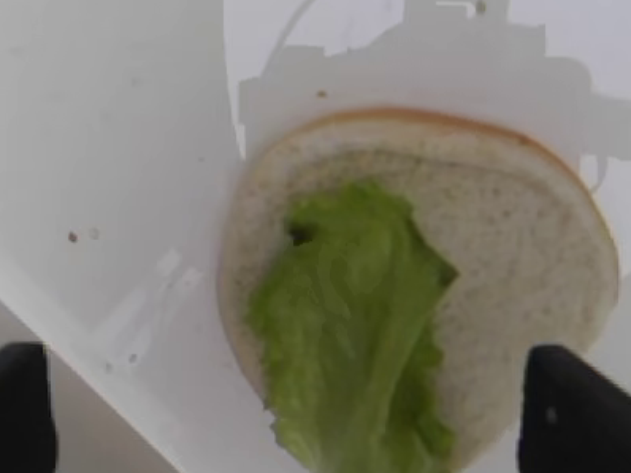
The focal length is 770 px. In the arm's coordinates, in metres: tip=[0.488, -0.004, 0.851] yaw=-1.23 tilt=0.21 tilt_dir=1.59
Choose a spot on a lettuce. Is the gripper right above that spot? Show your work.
Lettuce: pixel (341, 310)
Where the gripper would land: (331, 275)
Gap right in the image ≈ 0.003 m
Gap up in the image ≈ -0.007 m
Image right, in the arm's axes = (cos(yaw), sin(yaw)) = (cos(-1.23), sin(-1.23)) = (0.334, -0.942)
Image up, in the arm's axes = (-sin(yaw), cos(yaw)) = (0.942, 0.334)
Move = gap right × image right + gap up × image up = 0.003 × (0.334, -0.942) + (-0.007) × (0.942, 0.334) = (-0.006, -0.005) m
Goal = tip + move = (0.488, -0.004) + (-0.006, -0.005) = (0.482, -0.009) m
Length of the move = √((-0.006)² + (-0.005)²) = 0.008 m
Lined up (within 0.02 m)? 0.008 < 0.02, so yes
